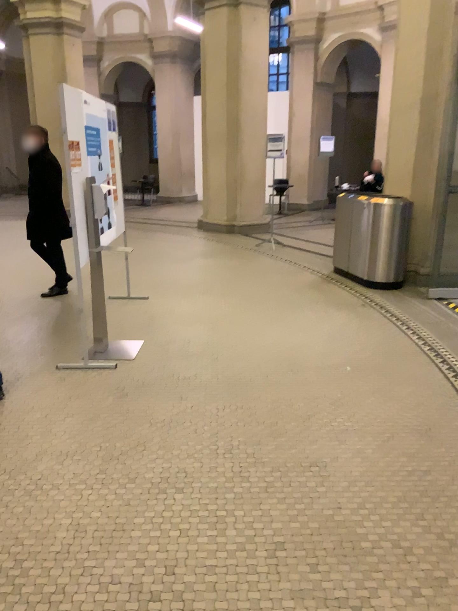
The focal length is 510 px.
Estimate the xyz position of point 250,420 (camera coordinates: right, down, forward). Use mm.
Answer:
(133, 718, 3002)

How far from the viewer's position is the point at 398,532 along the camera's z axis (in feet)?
6.91

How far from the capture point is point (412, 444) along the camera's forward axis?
8.98 ft

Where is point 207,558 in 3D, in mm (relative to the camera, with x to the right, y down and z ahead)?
(-80, 1012, 1974)

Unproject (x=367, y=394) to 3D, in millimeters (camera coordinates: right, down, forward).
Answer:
(910, 620, 3307)

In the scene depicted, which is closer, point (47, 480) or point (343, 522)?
point (343, 522)

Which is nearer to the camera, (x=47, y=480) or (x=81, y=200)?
(x=47, y=480)

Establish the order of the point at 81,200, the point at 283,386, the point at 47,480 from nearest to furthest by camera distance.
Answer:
1. the point at 47,480
2. the point at 283,386
3. the point at 81,200

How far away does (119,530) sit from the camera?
2.12 m

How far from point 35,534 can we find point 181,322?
8.77 feet

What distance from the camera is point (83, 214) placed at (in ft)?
12.2

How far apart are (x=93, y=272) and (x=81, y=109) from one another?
130 centimetres

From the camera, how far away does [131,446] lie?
2721 millimetres

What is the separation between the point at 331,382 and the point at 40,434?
1884mm

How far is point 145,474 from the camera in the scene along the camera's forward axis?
8.14ft

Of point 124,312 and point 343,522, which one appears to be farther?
point 124,312

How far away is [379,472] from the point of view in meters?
2.49

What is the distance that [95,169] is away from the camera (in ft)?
12.6

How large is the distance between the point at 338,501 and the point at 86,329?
2880 millimetres

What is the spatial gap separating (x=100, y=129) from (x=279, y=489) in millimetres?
3017

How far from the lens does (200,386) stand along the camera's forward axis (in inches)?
135

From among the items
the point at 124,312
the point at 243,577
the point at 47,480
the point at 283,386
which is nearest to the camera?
the point at 243,577

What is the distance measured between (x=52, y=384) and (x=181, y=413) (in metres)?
0.98
